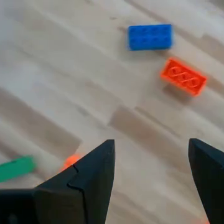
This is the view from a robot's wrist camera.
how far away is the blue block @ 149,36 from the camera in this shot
30.0 cm
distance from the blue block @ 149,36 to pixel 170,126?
14.2 cm
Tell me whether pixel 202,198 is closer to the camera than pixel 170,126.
yes
